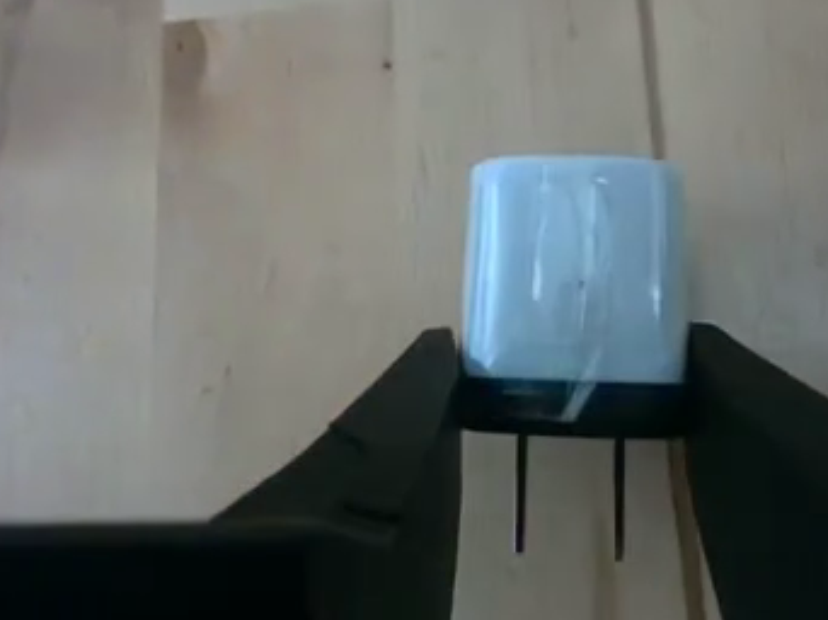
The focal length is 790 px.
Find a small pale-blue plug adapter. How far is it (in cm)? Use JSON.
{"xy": [570, 270], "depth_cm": 8.7}
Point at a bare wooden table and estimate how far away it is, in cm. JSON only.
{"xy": [18, 141], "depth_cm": 14.0}
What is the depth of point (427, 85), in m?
0.130
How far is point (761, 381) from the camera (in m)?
0.087
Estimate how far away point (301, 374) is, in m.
0.124
